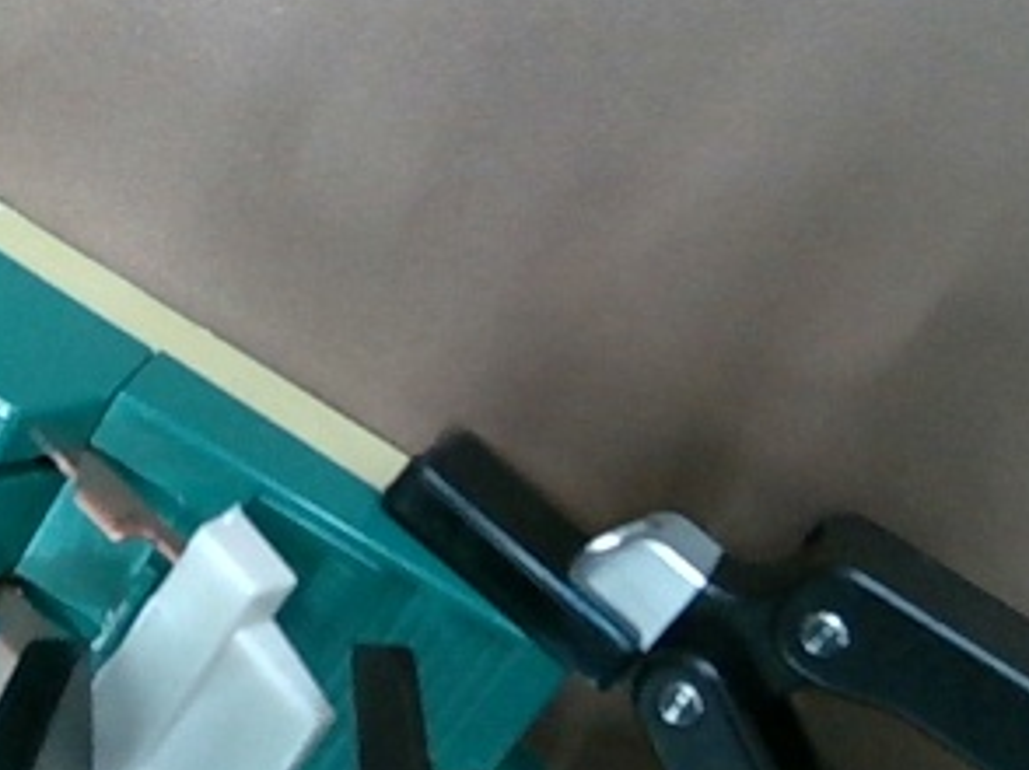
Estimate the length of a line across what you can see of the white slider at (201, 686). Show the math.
Real span ~ 2.4 cm
Edges: (131, 636), (304, 761)
Span in the image = sqrt((304 - 131)**2 + (761 - 636)**2) = 213 px
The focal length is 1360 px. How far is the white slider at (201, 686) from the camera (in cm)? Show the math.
Depth = focal length * real span / span in the image = 1360 * 2.4 / 213 = 15.3 cm
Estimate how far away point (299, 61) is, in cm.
18.6
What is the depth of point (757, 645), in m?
0.159
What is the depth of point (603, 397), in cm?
18.8
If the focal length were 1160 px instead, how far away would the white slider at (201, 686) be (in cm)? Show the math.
Depth = focal length * real span / span in the image = 1160 * 2.4 / 213 = 13.1 cm
